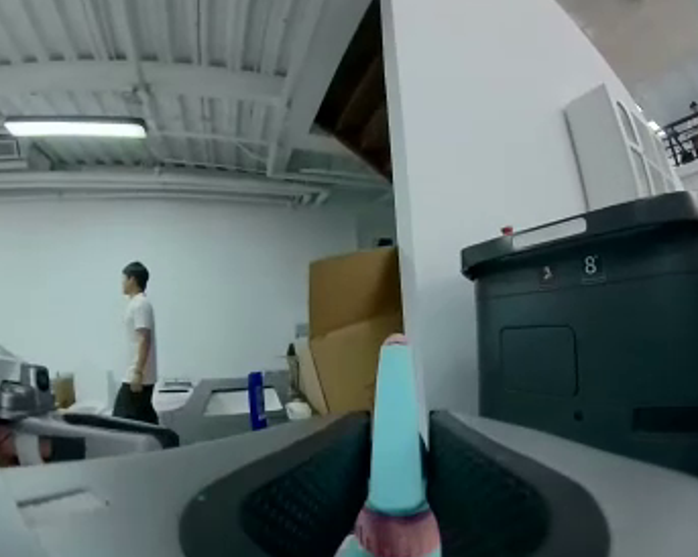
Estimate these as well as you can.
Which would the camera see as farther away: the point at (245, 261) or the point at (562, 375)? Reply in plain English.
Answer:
Seen from the camera, of the point at (245, 261) and the point at (562, 375) the further one is the point at (245, 261).
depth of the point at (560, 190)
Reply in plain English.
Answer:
The image puts the point at (560, 190) at a depth of 1.12 meters.
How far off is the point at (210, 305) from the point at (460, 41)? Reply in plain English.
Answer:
The Euclidean distance from the point at (460, 41) to the point at (210, 305) measures 3.11 meters.
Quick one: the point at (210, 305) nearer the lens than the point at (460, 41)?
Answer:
No
